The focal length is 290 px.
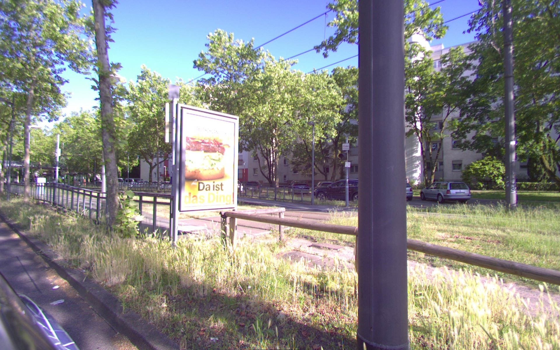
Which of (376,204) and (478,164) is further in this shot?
(478,164)

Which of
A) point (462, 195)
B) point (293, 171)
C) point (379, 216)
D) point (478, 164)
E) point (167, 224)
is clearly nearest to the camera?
point (167, 224)

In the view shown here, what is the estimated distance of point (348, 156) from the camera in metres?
46.8

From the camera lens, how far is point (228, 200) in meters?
6.10

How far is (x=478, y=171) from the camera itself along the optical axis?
106ft

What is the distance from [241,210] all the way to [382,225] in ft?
17.0

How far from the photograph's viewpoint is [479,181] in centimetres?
3640

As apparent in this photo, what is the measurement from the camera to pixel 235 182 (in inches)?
245

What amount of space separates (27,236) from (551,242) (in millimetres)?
11660

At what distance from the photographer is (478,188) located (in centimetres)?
3219

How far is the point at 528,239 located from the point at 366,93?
6550 millimetres

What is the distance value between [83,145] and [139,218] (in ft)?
166

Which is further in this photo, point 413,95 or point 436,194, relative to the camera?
point 436,194

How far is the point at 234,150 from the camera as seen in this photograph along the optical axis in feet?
20.5

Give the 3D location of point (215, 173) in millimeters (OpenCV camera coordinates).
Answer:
(-1211, -11, 5859)

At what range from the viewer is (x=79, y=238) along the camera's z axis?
654 cm

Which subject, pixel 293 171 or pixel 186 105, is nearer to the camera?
pixel 186 105

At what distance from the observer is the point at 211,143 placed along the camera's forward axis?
5.83m

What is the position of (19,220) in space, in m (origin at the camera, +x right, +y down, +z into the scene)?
(-8.35, 1.47, 9.48)

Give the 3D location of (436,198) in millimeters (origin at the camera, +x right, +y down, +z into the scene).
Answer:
(11254, 1654, 20407)

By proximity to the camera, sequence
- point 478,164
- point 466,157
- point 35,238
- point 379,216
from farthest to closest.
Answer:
point 466,157 > point 478,164 > point 379,216 > point 35,238

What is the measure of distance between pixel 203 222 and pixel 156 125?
2458cm

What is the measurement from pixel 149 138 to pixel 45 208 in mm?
22145
